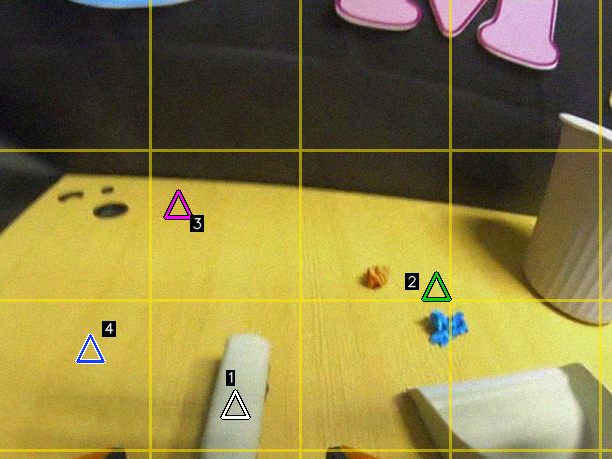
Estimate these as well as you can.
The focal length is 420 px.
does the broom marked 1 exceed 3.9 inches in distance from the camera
Yes
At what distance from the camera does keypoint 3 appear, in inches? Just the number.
23.6
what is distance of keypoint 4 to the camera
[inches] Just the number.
12.2
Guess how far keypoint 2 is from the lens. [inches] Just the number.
19.5
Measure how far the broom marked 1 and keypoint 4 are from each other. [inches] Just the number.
6.5
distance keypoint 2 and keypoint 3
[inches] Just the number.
15.3
